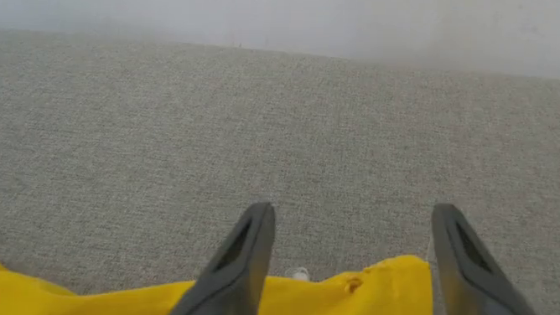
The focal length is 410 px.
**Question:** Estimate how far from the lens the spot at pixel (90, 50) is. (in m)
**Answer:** That's 0.359 m.

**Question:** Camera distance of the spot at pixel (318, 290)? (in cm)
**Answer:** 17.1 cm or so.

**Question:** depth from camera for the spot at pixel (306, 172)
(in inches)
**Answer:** Roughly 9.2 in.

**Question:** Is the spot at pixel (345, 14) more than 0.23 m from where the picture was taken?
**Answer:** yes

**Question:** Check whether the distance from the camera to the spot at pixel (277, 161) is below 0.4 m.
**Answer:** yes

